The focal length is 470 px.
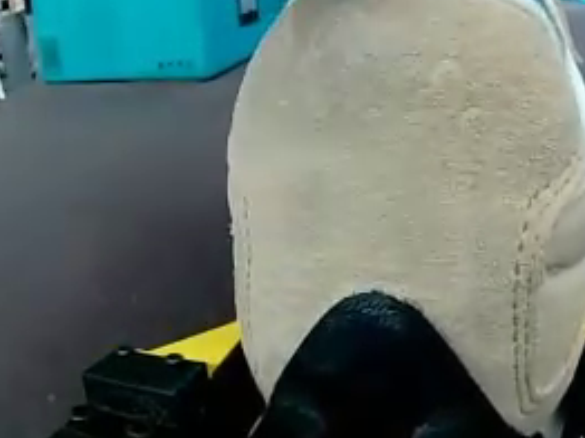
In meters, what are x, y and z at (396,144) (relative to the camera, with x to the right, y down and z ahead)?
(0.014, -0.010, 0.062)

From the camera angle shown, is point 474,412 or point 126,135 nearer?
point 474,412

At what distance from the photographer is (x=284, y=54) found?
69mm

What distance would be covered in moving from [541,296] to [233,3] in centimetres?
52.1

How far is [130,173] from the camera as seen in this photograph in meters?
0.302

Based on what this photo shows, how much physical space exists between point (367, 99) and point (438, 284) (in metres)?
0.028

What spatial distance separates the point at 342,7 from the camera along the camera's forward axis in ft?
0.213

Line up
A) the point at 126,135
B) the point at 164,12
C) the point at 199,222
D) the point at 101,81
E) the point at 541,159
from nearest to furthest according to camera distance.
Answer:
the point at 541,159 → the point at 199,222 → the point at 126,135 → the point at 164,12 → the point at 101,81

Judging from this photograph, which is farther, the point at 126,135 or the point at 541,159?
the point at 126,135

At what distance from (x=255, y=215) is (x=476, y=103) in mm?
38

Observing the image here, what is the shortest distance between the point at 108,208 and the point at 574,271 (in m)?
0.252

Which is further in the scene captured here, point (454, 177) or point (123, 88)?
point (123, 88)

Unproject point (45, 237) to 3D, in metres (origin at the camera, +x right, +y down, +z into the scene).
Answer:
(-0.141, 0.016, 0.242)

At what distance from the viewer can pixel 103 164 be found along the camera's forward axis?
0.320 m

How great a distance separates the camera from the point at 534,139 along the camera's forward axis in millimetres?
58

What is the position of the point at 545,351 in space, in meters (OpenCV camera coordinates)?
(0.039, 0.023, 0.066)

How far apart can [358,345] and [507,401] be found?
0.086 ft

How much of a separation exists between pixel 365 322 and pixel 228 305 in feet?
0.414

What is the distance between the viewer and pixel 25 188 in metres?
0.298

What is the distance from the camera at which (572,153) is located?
0.192 ft

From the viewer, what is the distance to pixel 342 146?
0.065 meters

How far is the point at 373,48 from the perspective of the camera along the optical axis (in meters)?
0.064

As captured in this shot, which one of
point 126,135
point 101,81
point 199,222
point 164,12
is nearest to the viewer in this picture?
point 199,222
